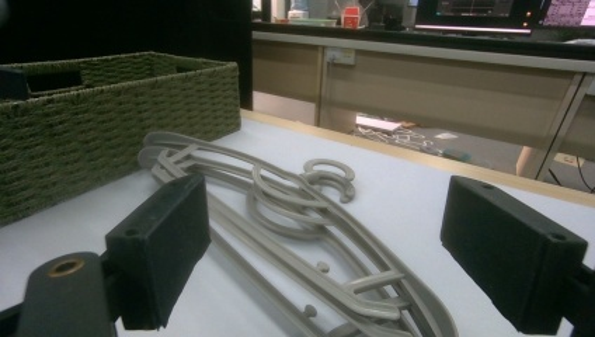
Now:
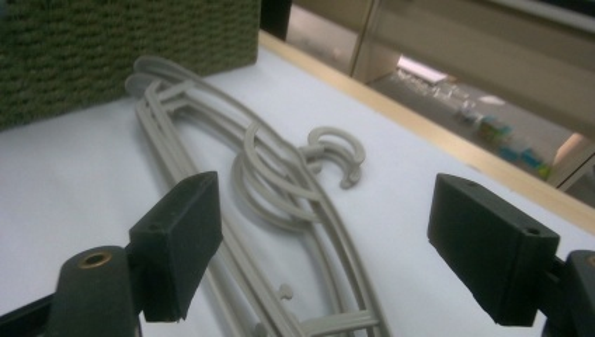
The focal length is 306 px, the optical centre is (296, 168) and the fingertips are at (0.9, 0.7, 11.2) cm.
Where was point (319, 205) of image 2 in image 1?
[328, 211]
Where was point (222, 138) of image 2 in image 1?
[232, 187]
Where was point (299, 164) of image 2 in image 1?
[303, 186]
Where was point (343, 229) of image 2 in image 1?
[354, 222]
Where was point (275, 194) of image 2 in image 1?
[288, 211]
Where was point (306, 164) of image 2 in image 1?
[309, 185]
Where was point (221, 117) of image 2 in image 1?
[226, 167]
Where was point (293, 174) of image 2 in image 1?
[300, 195]
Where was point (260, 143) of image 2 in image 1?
[265, 179]
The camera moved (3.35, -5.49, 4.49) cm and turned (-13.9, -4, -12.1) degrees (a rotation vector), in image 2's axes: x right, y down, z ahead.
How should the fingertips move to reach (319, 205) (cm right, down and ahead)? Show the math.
Match in image 1: (328, 211)
Lens distortion: small
Without the rotation = (328, 211) rotated by (13.9, 4, 12.1) degrees = (347, 145)
Shift in y = 145 - 205 = -60 px
Pixels from centre = 145 - 168 = -23 px
Depth = (focal length · move down - pixels from centre · move ahead) / shift = (306 · (-5.49) - (-23) · 4.49) / (-60) = (-1679.94 - (-103.27)) / (-60) = -1576.67 / (-60) = 26.3 cm
Right of the camera = (x - centre x) · depth / focal length = (319 - 296) · 26.3 / 306 = 2.0 cm
Down from the camera = (y - centre y) · depth / focal length = (205 - 168) · 26.3 / 306 = 3.2 cm
Offset = (right, down, depth) - fingertips = (2.0, 3.2, 26.3) - (0.9, 0.7, 11.2) = (1.1, 2.5, 15.1) cm
Between the fingers? no
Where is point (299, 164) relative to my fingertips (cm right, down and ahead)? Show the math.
Match in image 1: (303, 186)
Lens distortion: small
Without the rotation = (303, 186) rotated by (13.9, 4, 12.1) degrees = (329, 115)
Shift in y = 115 - 164 = -49 px
Pixels from centre = 115 - 168 = -53 px
Depth = (focal length · move down - pixels from centre · move ahead) / shift = (306 · (-5.49) - (-53) · 4.49) / (-49) = (-1679.94 - (-237.97)) / (-49) = -1441.97 / (-49) = 29.4 cm
Right of the camera = (x - centre x) · depth / focal length = (299 - 296) · 29.4 / 306 = 0.3 cm
Down from the camera = (y - centre y) · depth / focal length = (164 - 168) · 29.4 / 306 = -0.4 cm
Offset = (right, down, depth) - fingertips = (0.3, -0.4, 29.4) - (0.9, 0.7, 11.2) = (-0.6, -1.1, 18.2) cm
Between the fingers? no
